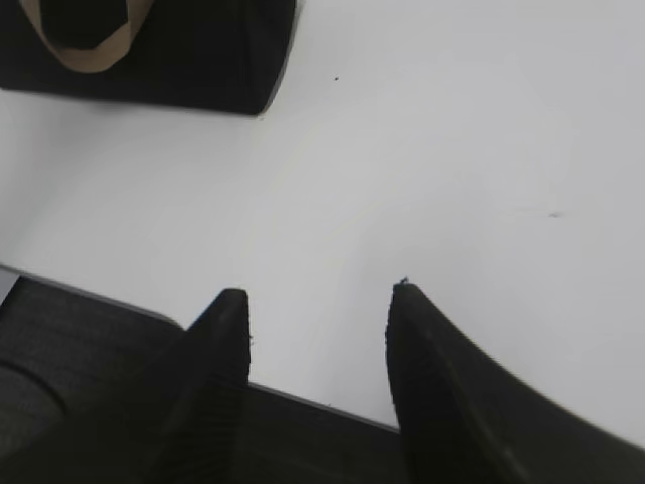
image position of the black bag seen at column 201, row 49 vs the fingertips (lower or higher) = higher
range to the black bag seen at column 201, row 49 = 37.1 centimeters
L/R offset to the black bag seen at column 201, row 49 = left 8.3 centimeters
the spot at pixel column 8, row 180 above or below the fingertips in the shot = above
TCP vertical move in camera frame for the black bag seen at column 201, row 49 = up
